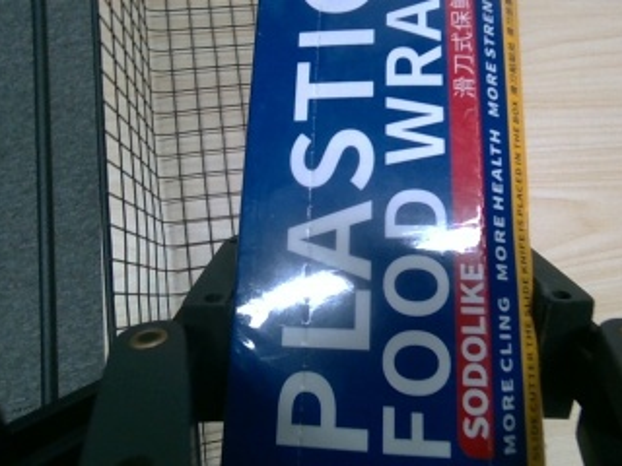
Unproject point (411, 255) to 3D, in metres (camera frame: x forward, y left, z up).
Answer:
(0.073, -0.017, -0.004)

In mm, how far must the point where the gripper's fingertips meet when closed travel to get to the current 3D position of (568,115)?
231

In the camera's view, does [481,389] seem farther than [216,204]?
No

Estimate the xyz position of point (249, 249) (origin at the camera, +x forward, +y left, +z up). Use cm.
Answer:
(7.7, 1.1, -0.3)

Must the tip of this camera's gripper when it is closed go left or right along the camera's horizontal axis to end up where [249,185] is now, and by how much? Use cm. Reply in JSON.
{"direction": "left", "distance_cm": 2.6}

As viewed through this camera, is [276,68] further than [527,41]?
No

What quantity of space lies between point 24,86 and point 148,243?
100.3 cm

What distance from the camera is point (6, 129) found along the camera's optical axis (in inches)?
38.35

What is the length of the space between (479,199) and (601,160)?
24.7cm

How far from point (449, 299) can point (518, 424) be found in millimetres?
22

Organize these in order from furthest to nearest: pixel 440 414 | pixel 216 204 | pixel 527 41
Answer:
pixel 527 41, pixel 216 204, pixel 440 414

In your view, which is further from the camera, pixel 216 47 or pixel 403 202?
pixel 216 47

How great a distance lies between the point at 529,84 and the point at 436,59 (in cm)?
22.9

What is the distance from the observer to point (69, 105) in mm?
984

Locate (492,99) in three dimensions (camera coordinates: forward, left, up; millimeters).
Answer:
(78, -35, 25)

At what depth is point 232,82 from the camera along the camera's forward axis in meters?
0.255

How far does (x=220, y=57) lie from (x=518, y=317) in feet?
0.788

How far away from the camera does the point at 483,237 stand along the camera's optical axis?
73 mm

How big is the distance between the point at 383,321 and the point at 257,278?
0.076 ft

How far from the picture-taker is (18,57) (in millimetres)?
1000

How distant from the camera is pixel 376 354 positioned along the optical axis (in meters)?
0.070

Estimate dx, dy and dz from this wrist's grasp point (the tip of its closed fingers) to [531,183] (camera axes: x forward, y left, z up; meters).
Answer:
(0.143, -0.123, 0.038)

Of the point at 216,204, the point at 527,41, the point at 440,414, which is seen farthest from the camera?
the point at 527,41

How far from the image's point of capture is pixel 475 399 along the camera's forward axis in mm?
66

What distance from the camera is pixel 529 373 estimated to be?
0.068 metres

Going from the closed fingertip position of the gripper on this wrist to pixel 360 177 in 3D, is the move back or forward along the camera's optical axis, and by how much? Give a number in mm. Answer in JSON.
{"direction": "back", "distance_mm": 36}

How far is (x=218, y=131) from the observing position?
250 mm
